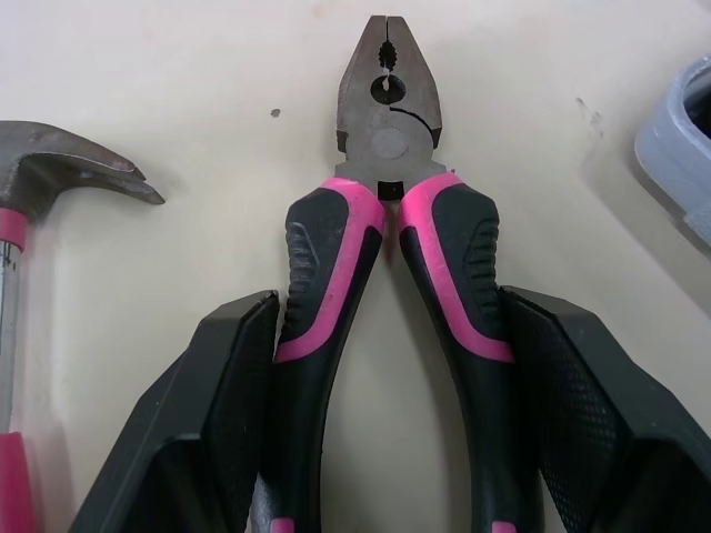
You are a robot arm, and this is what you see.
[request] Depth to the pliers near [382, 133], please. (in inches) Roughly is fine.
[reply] 4 inches
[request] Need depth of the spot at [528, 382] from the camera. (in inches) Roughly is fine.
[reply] 3 inches
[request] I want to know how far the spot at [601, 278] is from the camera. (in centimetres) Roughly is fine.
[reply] 11 centimetres
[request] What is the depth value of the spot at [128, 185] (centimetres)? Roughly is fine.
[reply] 12 centimetres
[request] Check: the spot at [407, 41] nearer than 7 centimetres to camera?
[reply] nope
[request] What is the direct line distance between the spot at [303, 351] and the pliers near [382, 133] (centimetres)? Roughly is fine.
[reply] 6 centimetres
